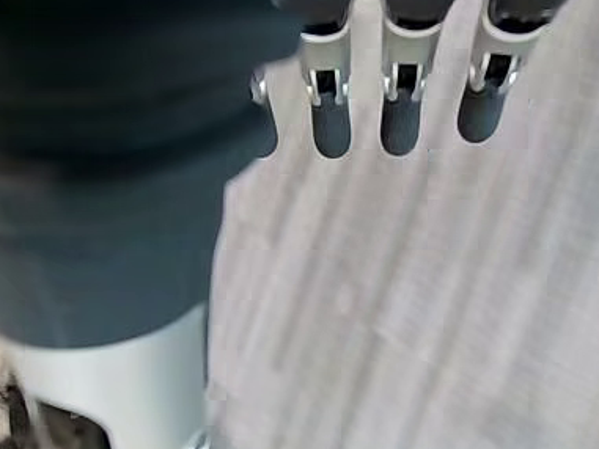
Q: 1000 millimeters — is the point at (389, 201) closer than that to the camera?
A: yes
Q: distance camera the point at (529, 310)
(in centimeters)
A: approx. 65.8 centimeters
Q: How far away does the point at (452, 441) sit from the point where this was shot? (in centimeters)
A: approx. 68.9 centimeters
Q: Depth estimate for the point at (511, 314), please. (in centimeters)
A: approx. 67.2 centimeters
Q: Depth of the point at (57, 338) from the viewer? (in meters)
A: approx. 0.061 meters
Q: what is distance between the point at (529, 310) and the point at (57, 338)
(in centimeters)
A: approx. 69.3 centimeters
